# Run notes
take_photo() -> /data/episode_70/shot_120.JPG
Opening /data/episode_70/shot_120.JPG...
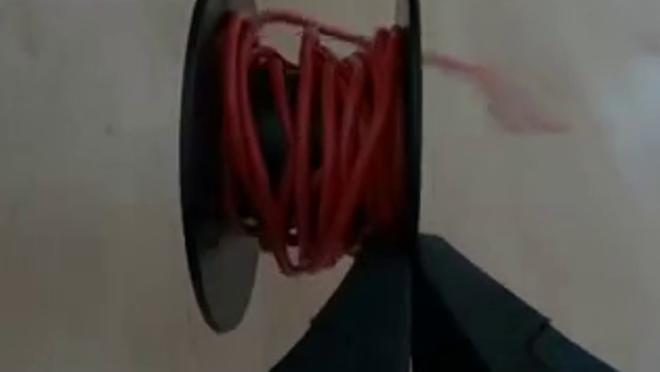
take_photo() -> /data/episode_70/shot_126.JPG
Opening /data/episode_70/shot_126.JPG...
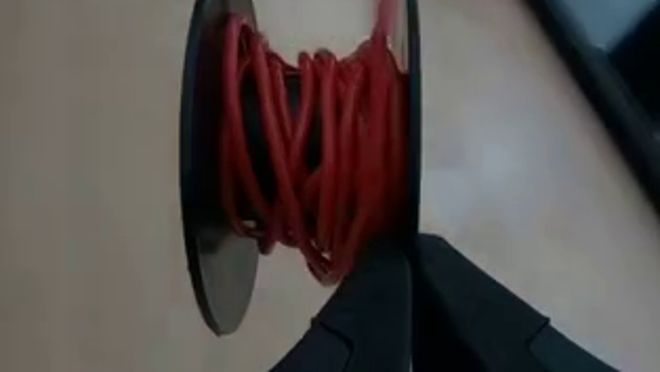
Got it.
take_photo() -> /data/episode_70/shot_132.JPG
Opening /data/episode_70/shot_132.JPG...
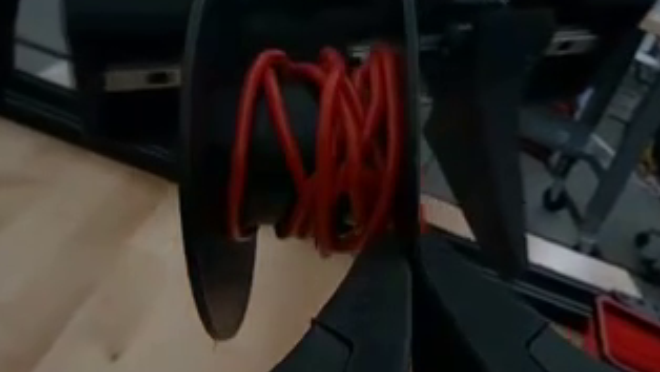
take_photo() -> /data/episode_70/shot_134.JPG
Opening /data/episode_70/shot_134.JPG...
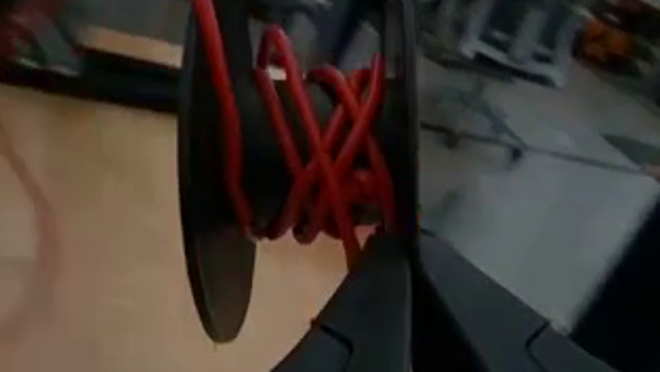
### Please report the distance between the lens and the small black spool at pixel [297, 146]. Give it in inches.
4.6 in

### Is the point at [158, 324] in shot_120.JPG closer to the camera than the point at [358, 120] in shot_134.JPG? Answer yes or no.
no

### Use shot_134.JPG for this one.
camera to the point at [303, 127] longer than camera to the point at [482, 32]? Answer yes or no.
no

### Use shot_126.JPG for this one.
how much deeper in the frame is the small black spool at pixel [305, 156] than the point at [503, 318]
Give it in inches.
1.6 in

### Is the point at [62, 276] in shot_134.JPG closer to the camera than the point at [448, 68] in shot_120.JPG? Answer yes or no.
no

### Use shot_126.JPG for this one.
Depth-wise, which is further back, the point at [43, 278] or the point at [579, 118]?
the point at [579, 118]

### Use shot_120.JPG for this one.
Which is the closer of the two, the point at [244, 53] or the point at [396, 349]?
the point at [396, 349]

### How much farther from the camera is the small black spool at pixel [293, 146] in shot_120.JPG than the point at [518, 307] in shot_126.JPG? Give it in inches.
1.4 in

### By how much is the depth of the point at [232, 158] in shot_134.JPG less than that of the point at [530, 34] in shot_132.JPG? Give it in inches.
3.8 in

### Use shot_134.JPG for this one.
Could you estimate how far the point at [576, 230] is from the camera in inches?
109.3 in

